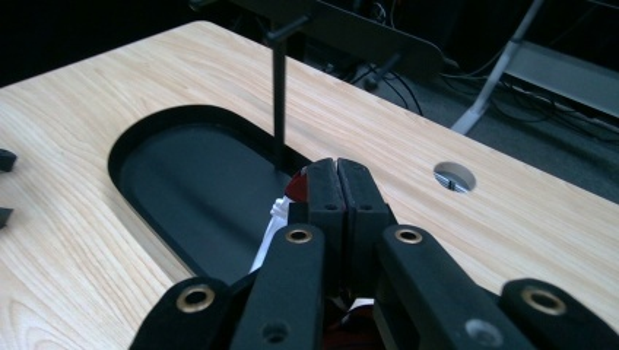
The spot at pixel <495, 238> — depth (mm)? Roughly is fine. 322 millimeters
Give a pixel on the tray, and its distance along the optical axis in mm. <183, 175>, 346 millimeters
